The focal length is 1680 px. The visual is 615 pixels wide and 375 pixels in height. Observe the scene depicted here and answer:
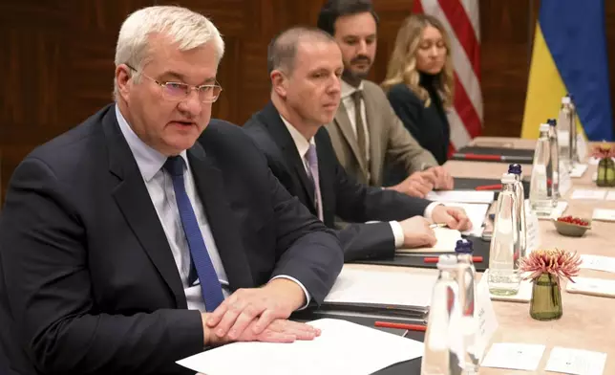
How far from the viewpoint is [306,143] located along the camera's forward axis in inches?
224

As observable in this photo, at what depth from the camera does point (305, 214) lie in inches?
178

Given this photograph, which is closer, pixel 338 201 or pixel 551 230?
pixel 551 230

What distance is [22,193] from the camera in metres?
3.40

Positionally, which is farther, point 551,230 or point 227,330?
point 551,230

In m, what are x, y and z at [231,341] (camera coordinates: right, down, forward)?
(-0.15, 0.30, 3.31)

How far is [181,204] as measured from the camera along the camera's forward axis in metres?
3.83

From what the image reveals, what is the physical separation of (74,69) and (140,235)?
9.32 m

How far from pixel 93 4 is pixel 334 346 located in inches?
382

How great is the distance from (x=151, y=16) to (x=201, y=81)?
18cm

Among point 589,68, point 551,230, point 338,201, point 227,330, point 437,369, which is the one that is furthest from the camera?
point 589,68

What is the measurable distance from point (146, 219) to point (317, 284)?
43 cm

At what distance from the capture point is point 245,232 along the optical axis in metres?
4.26

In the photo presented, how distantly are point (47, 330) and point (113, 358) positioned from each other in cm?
14

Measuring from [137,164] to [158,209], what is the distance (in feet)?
0.43

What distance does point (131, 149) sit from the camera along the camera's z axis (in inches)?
148

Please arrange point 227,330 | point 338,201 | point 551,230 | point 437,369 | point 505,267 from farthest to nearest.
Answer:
point 338,201
point 551,230
point 505,267
point 227,330
point 437,369

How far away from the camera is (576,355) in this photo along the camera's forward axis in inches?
123

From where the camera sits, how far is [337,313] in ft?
12.2

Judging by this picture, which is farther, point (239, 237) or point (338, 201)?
point (338, 201)

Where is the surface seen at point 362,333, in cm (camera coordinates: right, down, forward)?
(11, 29, 335)

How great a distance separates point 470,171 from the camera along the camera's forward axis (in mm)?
7487

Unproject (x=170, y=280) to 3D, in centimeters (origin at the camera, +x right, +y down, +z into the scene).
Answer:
(-29, 20, 357)
